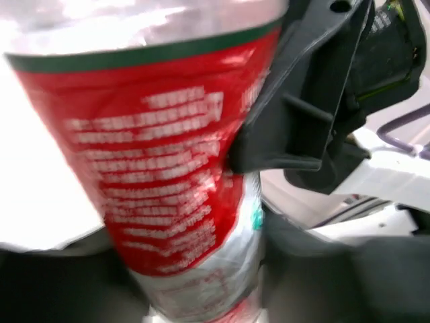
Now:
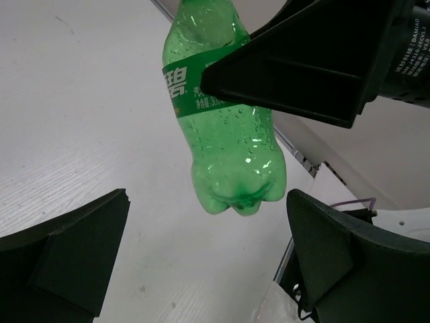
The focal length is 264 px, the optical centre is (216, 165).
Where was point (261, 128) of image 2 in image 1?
moved
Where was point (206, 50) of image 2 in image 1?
moved
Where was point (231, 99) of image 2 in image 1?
moved
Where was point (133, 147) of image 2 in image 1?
out of view
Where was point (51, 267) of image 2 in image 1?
on the gripper
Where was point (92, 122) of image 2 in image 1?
out of view
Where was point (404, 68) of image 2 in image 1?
moved
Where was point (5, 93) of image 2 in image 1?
out of view
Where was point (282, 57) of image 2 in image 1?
moved
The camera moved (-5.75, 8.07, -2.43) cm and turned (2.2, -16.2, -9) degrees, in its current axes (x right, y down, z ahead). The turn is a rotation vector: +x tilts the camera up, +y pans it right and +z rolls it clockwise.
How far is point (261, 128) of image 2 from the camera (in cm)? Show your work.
In image 1: it moved, so can't triangulate
Depth ≈ 15.2 cm
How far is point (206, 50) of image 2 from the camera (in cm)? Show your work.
In image 1: it moved, so can't triangulate
Depth ≈ 13.9 cm
